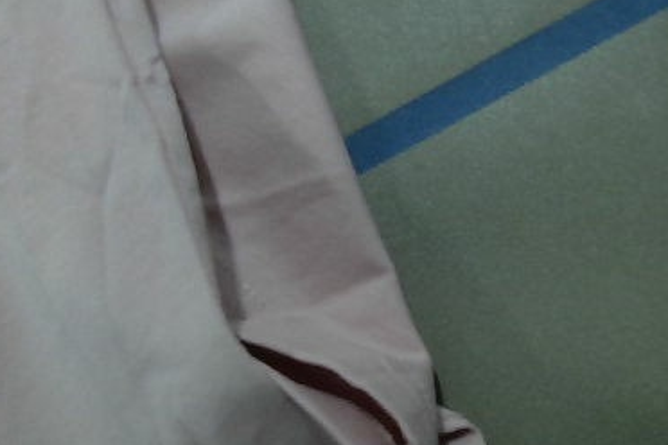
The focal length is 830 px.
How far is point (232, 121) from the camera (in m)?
0.20
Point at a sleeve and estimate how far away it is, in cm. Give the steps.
Pixel: (307, 282)
Edges: (207, 215), (349, 161)
Span in pixels = √((349 − 207)² + (215 − 161)²) = 152 px
Actual span ≈ 3.6 cm
Distance = focal length × actual span ÷ span in pixels = 830 × 3.6 ÷ 152 = 19.7 cm
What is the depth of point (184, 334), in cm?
18.2
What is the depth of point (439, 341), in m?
0.18
